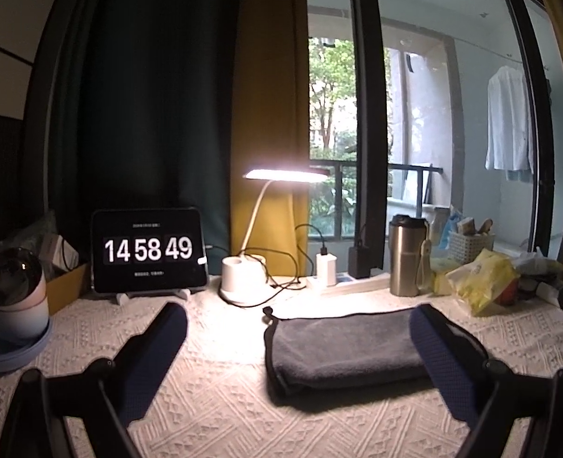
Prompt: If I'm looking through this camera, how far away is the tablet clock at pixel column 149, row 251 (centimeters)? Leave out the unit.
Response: 55.3

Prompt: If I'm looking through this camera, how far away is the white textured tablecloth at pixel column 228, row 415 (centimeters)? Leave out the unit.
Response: 24.6

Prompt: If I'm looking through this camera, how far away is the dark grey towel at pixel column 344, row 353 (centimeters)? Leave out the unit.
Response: 34.7

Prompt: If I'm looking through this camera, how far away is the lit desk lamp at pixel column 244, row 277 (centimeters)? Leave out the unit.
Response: 56.6

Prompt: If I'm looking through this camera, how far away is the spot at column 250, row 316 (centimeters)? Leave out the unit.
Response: 48.1

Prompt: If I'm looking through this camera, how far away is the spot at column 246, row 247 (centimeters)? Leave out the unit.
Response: 61.5

